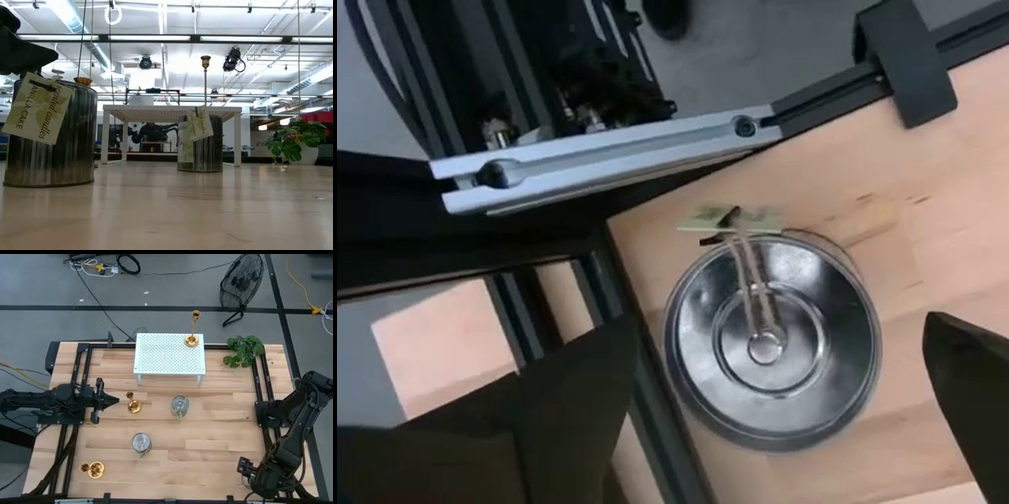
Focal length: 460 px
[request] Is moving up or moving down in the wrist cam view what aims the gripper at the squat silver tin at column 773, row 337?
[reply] down
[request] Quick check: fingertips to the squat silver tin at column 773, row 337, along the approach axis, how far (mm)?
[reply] 38
